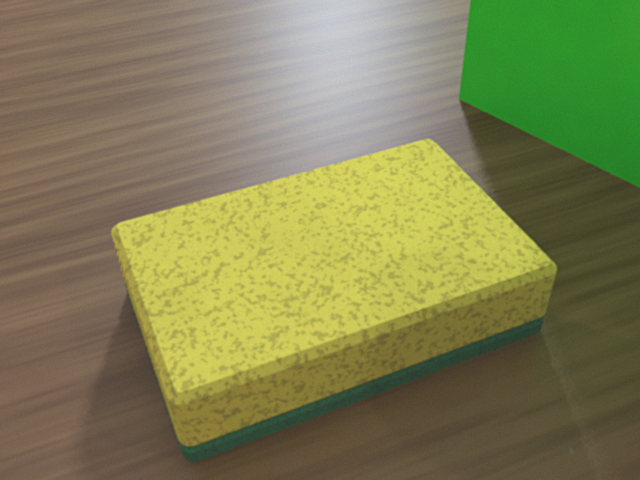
**Question:** How far is the point at column 327, row 243 from where the picture was taken (meters)? Number only.
**Answer:** 0.205

**Question:** From the point at column 505, row 188, how far is the sponge at column 324, row 291 (meters)? Number only.
**Answer:** 0.103

**Question:** Which is nearest the camera out of the point at column 558, row 46 and the point at column 229, row 427?
**Answer:** point at column 229, row 427

**Question:** With the point at column 241, row 216 as zero, what's the depth of the point at column 505, row 188 (meters)? Number only.
**Answer:** 0.051

**Question:** Assess if the sponge at column 324, row 291 is at a larger distance from the camera than the point at column 212, row 187.
**Answer:** No.

**Question:** So how far is the point at column 558, row 46 from the point at column 343, row 309 (meters)? Number only.
**Answer:** 0.139

**Question:** Checking: how far is the point at column 343, row 309 from my camera right now (meters)? Number only.
**Answer:** 0.187

